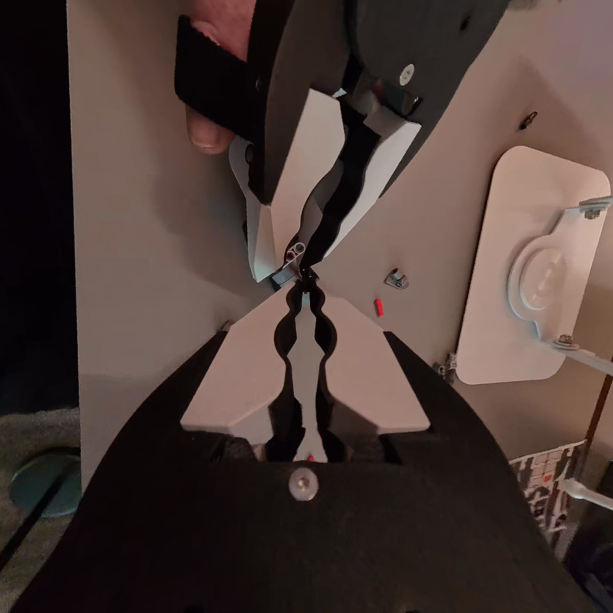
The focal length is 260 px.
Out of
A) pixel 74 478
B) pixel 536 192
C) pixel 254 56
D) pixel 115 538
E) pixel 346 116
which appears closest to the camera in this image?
pixel 115 538

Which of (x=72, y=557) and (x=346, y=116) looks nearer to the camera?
(x=72, y=557)

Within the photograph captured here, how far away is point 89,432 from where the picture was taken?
171 millimetres

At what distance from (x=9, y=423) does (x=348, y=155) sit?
4.030 ft

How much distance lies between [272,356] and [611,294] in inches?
17.71

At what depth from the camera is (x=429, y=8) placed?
0.246ft

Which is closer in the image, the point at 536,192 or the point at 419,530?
the point at 419,530

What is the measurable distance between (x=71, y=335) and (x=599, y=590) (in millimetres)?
745

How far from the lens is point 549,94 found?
23.0 cm

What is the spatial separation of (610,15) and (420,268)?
0.946ft

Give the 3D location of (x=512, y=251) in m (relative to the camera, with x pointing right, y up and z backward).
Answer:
(0.199, 0.053, -0.249)

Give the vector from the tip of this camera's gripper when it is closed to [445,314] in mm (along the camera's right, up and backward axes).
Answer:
(132, -23, -92)

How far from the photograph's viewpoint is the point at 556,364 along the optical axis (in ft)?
0.99

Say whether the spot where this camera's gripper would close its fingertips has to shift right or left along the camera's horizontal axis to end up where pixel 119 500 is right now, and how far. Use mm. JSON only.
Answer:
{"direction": "left", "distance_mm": 37}

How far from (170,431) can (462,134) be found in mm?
280

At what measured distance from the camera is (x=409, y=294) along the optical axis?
0.23 metres

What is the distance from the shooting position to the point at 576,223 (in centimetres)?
26.2

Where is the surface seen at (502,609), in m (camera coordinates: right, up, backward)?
(0.028, -0.043, -0.036)

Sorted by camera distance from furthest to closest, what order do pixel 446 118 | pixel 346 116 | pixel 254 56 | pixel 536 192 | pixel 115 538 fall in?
pixel 536 192
pixel 446 118
pixel 346 116
pixel 254 56
pixel 115 538

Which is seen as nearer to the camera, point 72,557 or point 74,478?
point 72,557

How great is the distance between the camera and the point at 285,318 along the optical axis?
0.331 feet

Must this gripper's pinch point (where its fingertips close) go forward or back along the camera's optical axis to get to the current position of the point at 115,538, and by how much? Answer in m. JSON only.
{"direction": "back", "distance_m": 0.110}

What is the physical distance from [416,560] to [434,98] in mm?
151

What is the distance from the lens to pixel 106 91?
14.1 centimetres

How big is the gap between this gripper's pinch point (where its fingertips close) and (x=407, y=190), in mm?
126

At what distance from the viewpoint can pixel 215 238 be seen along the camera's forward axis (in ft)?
0.57

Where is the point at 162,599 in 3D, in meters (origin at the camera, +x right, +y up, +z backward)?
(-0.021, -0.042, -0.037)
